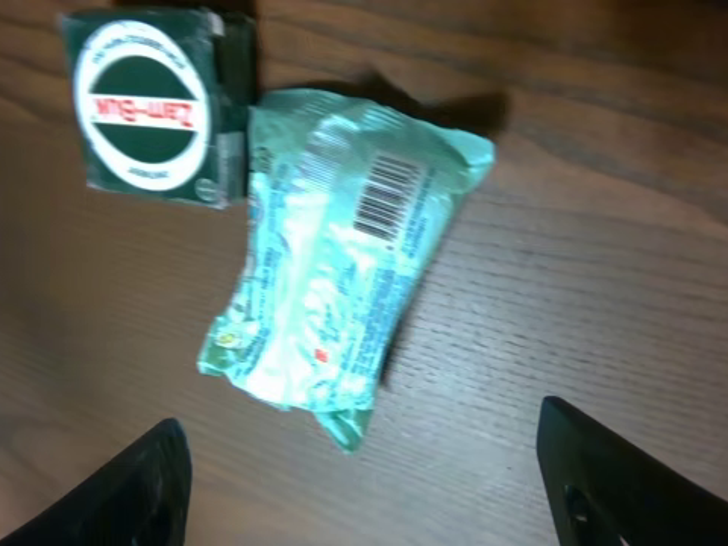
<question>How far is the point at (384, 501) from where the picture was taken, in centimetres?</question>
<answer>23</answer>
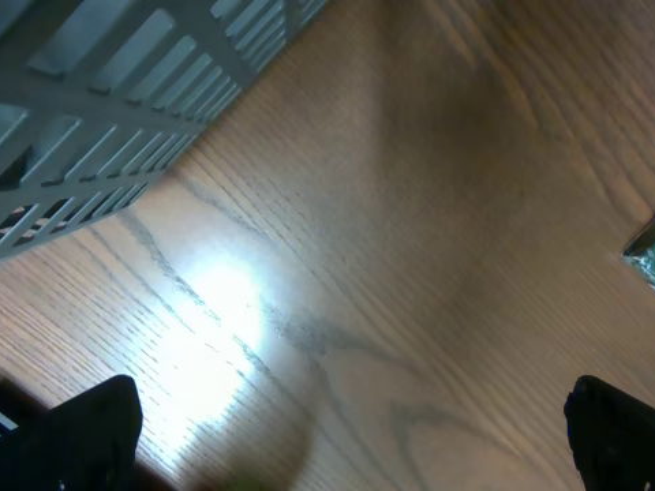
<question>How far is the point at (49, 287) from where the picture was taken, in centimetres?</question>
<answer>32</answer>
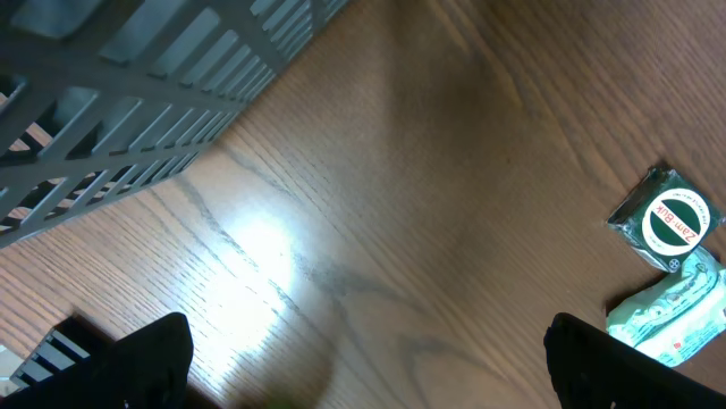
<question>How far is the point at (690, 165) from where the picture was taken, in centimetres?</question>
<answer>32</answer>
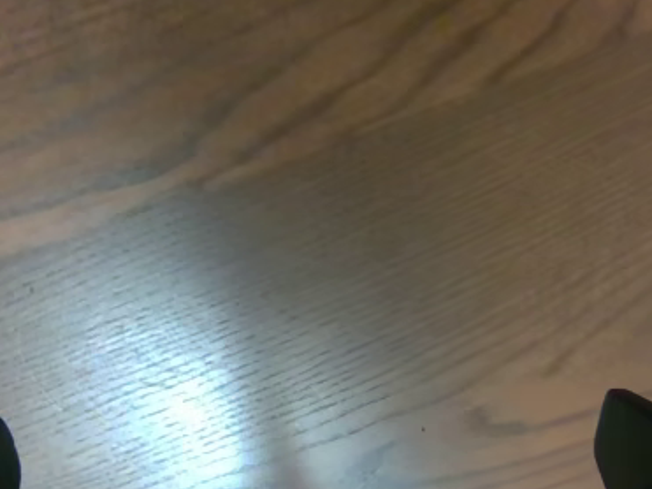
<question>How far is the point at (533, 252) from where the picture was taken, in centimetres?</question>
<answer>32</answer>
